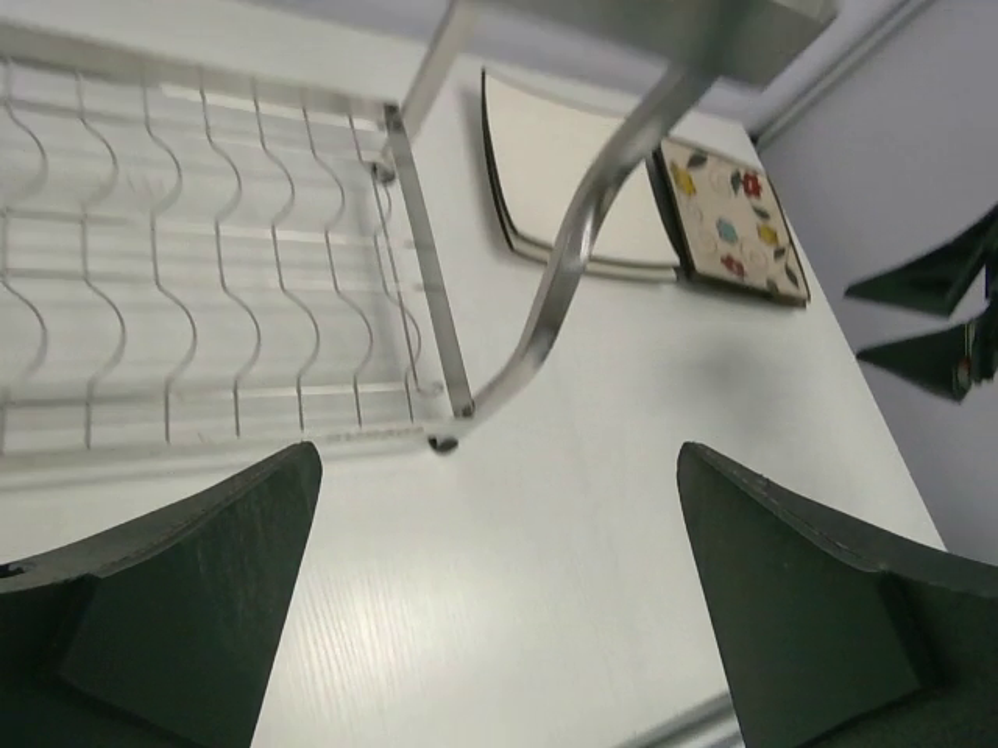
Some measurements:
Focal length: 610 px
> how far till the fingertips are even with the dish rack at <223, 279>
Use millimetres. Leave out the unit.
259
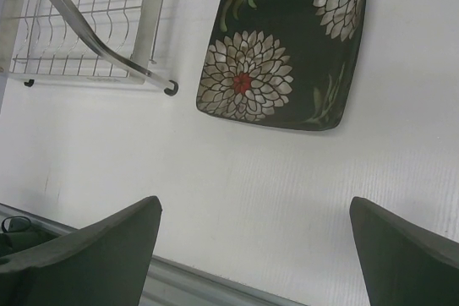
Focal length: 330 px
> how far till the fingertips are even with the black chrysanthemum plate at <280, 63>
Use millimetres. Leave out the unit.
278
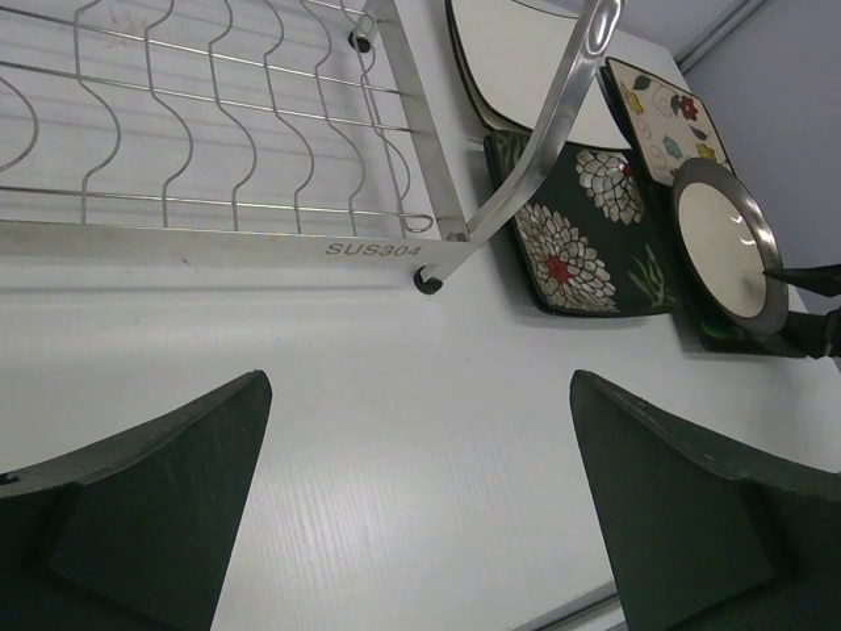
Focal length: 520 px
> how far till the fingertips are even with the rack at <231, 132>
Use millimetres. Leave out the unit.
270
